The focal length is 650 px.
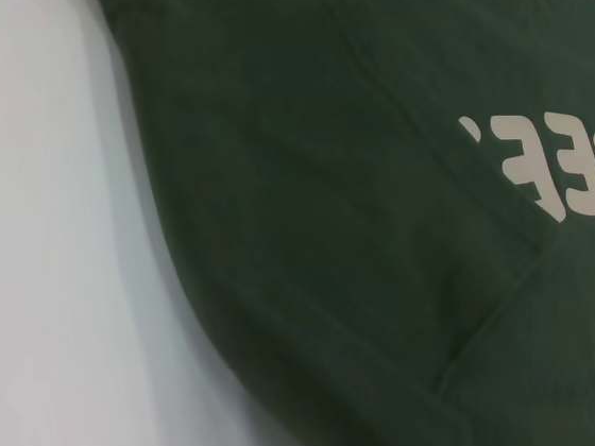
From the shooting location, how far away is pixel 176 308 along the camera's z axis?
185 millimetres

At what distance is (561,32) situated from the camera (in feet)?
1.120

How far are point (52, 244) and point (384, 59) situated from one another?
0.493 feet

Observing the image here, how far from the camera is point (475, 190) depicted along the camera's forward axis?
262 millimetres

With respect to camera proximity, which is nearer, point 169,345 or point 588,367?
point 169,345

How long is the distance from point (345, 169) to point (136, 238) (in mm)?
81

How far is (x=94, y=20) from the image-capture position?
200 millimetres

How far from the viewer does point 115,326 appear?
174mm

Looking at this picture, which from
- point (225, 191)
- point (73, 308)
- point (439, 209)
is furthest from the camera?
point (439, 209)

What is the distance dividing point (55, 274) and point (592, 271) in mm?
229

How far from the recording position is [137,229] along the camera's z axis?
0.186 metres

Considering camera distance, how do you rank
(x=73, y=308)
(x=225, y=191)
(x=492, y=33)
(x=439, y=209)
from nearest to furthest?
(x=73, y=308) < (x=225, y=191) < (x=439, y=209) < (x=492, y=33)

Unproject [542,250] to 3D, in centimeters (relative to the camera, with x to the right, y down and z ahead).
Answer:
(10.3, 1.1, 27.2)

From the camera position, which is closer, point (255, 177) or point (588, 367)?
point (255, 177)

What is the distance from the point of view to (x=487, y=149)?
278mm

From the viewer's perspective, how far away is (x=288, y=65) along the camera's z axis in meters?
0.230

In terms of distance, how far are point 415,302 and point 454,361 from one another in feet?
0.082

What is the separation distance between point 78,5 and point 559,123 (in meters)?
0.226

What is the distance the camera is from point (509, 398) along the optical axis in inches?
9.32

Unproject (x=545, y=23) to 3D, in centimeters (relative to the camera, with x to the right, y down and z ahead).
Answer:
(12.8, -10.3, 33.5)

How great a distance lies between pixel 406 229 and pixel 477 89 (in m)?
0.091

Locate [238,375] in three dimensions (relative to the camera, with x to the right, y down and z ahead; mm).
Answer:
(-17, 44, 189)
